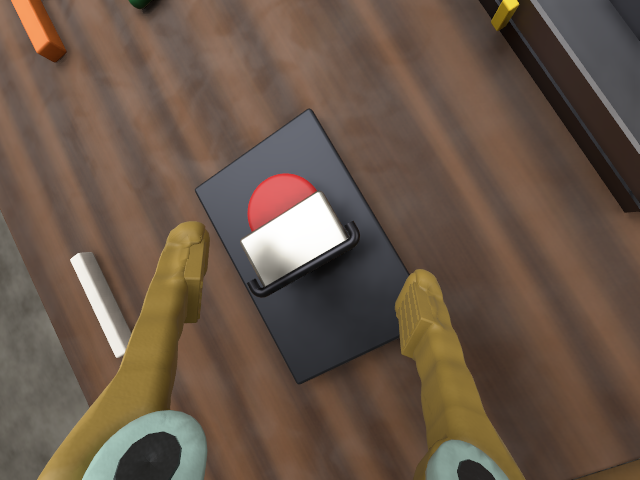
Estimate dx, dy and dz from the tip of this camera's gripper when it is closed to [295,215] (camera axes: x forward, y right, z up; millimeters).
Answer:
(13, -9, 30)

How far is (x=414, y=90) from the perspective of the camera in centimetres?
18.0

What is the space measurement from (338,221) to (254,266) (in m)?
0.06

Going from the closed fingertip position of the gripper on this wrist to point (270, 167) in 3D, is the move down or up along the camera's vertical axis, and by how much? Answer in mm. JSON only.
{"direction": "up", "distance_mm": 68}

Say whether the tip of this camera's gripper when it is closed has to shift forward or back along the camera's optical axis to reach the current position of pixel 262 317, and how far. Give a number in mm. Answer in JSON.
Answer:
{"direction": "forward", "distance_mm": 56}

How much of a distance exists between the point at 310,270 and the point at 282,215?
0.04 m

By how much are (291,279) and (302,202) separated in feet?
0.15

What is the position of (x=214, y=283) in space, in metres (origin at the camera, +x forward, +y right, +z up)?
(0.216, -0.089, -0.037)

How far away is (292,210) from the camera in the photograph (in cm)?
14.8

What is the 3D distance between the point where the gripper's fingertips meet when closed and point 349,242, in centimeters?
2.6

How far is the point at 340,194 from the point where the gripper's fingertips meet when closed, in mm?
66

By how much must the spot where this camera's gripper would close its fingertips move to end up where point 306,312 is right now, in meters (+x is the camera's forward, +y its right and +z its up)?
(0.048, -0.005, -0.036)

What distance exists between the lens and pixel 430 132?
0.586 ft

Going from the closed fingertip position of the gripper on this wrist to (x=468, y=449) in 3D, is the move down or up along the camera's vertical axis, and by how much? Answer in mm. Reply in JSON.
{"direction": "down", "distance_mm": 33}

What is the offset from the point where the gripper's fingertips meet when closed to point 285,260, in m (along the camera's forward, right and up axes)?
(0.015, -0.015, 0.004)

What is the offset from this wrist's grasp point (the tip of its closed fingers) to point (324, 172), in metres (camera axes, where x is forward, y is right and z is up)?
(0.043, 0.008, 0.063)

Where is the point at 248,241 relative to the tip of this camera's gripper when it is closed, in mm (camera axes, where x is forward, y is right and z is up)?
(19, -38, 15)

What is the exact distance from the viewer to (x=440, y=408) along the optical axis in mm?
76

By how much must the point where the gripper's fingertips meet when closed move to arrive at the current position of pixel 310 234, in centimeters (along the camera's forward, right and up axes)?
(1.1, 0.0, 1.9)

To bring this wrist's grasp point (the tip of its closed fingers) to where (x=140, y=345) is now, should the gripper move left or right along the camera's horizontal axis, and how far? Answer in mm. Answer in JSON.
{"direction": "left", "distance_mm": 40}
